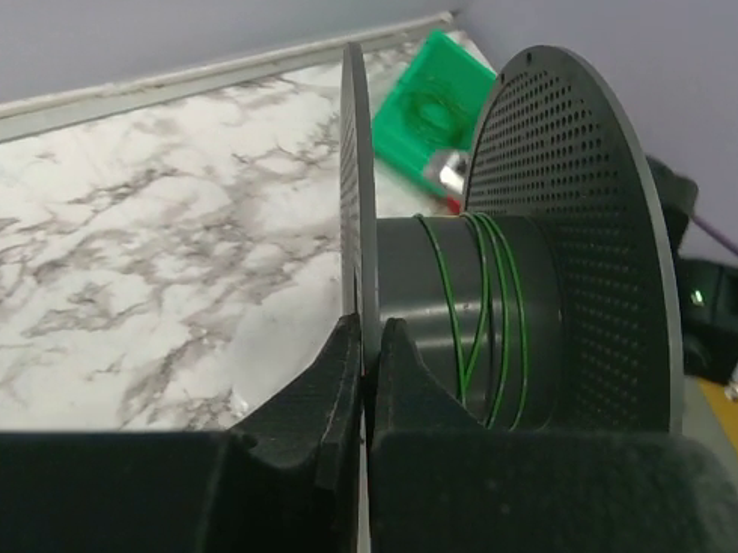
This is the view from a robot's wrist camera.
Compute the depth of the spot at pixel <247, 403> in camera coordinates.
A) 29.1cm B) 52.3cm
B
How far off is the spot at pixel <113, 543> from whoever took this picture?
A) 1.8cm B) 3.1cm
B
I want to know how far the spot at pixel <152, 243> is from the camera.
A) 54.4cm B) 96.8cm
A
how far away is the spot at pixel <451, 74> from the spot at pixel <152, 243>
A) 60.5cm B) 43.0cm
B
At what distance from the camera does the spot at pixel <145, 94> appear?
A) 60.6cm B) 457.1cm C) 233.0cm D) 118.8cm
A
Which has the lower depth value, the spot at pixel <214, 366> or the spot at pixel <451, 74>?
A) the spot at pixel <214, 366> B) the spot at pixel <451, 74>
A
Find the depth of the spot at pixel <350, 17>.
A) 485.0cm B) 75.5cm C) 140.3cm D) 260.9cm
B
